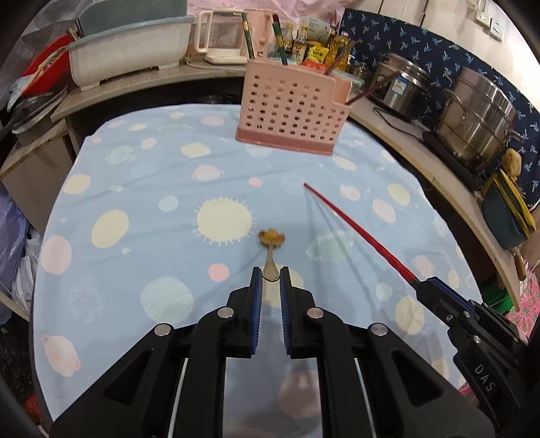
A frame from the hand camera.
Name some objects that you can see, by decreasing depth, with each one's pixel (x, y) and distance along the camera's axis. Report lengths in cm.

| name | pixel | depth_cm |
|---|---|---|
| yellow food packet | [318, 54] | 77.6 |
| stainless steel cooker | [404, 95] | 58.2 |
| pink plastic basket | [295, 108] | 29.4 |
| small metal spoon | [270, 273] | 19.6 |

